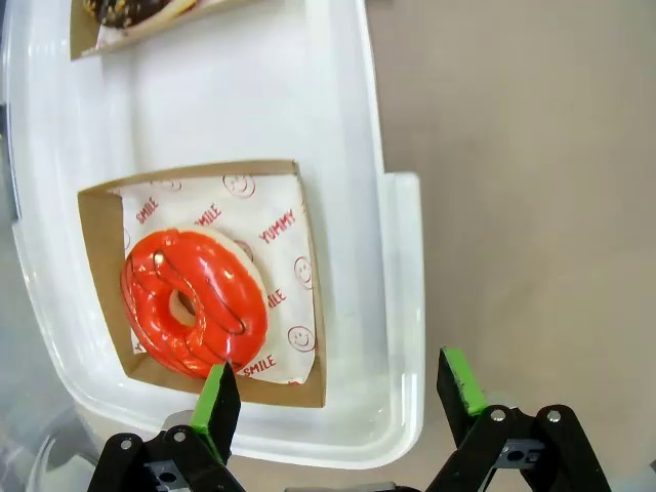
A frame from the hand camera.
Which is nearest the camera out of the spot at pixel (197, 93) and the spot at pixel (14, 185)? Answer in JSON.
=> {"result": "spot at pixel (197, 93)"}
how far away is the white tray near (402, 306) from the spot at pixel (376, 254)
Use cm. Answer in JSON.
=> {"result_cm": 2.9}
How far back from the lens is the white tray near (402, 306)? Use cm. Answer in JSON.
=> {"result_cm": 17.5}
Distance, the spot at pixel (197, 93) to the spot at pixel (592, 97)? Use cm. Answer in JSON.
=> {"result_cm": 21.8}
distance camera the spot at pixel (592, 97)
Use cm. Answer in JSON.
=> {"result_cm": 15.0}
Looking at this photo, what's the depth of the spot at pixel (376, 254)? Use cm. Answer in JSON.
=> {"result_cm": 18.3}
